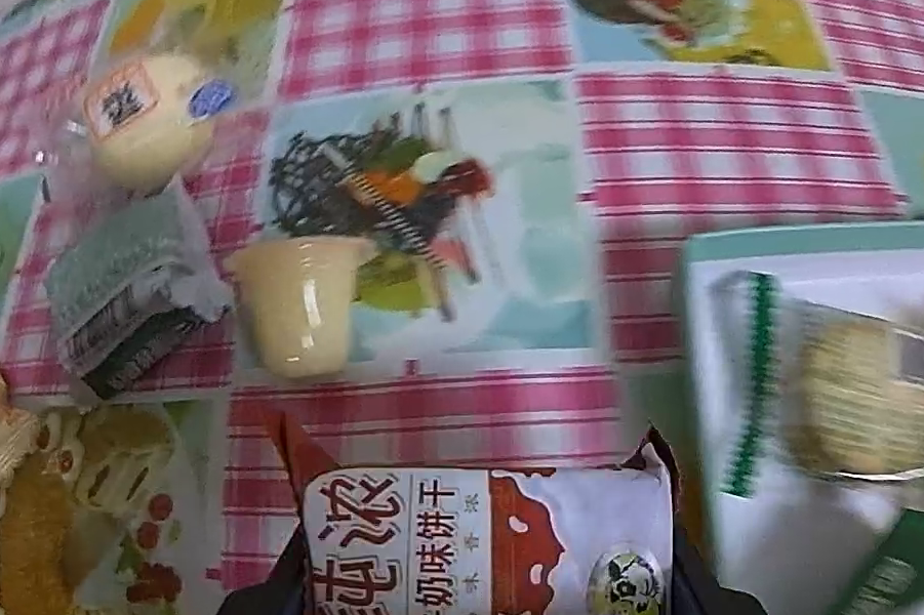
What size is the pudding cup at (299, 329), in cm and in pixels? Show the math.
Real span ≈ 4.1 cm
Opposite edges: (299, 238), (299, 379)
Apparent span = 379 − 238 = 141 px
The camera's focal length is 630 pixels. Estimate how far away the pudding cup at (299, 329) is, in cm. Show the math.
Depth = focal length × real span ÷ apparent span = 630 × 4.1 ÷ 141 = 18.3 cm
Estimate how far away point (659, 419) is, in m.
0.18
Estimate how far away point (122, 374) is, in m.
0.20
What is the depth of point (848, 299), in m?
0.19
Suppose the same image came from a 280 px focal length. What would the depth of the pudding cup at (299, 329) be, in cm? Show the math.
Depth = focal length × real span ÷ apparent span = 280 × 4.1 ÷ 141 = 8.1 cm
